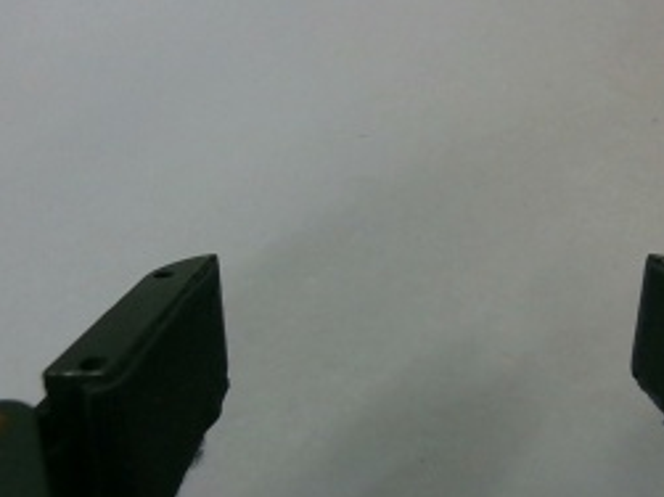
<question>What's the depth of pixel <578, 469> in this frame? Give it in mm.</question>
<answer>About 121mm</answer>
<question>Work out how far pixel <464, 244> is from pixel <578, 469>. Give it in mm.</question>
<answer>About 62mm</answer>
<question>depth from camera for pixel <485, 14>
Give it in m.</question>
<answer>About 0.197m</answer>
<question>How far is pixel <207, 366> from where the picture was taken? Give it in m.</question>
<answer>About 0.093m</answer>
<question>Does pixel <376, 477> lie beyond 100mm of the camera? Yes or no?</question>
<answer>Yes</answer>
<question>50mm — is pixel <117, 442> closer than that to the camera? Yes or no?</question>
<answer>No</answer>
